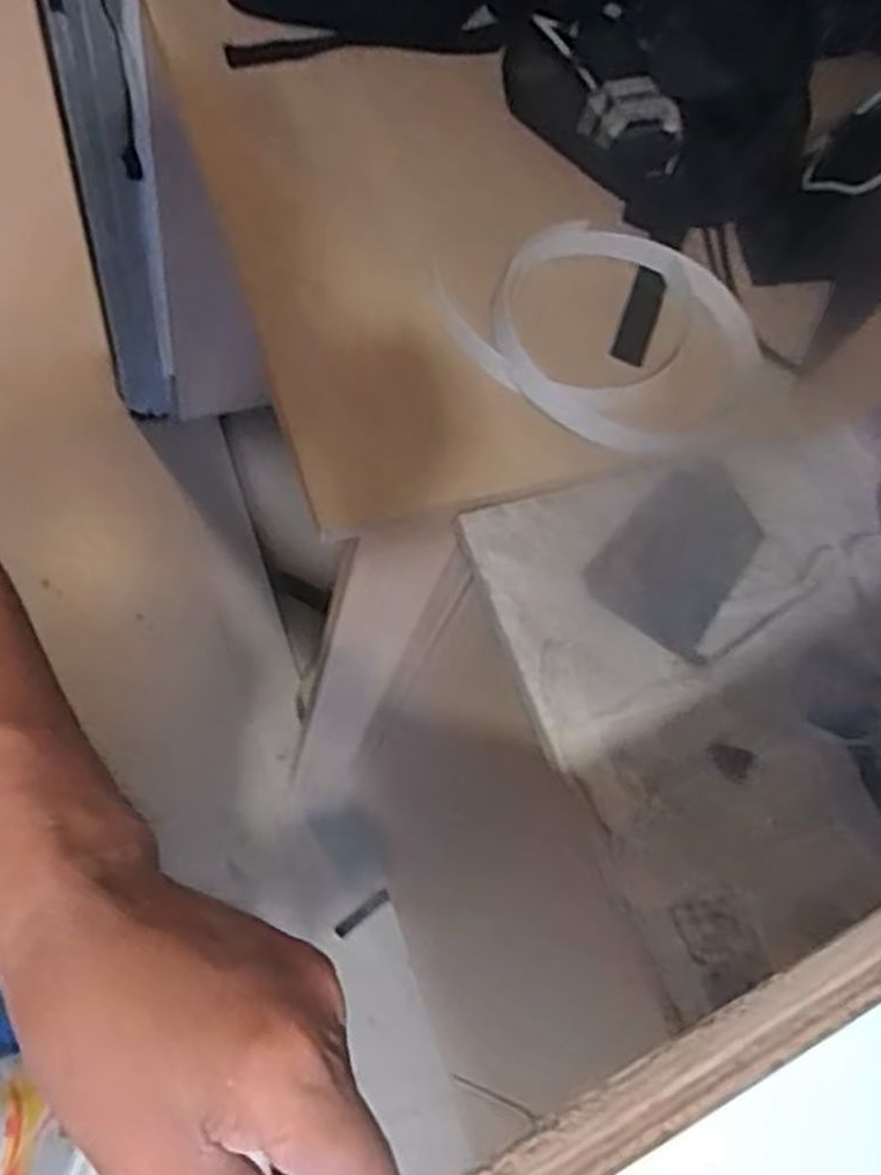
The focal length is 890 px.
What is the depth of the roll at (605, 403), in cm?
60.3
